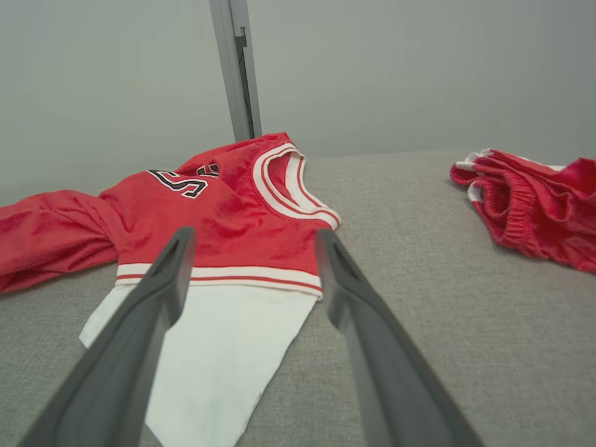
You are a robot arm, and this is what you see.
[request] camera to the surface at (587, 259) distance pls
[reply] 235 millimeters
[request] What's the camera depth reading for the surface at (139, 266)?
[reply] 221 millimeters
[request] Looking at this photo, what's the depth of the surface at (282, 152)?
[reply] 358 millimeters
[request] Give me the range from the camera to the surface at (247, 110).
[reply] 653 millimeters
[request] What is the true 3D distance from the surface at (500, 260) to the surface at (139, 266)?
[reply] 277 millimeters
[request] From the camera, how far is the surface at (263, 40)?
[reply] 558 millimeters
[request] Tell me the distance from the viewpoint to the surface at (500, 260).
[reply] 247 millimeters
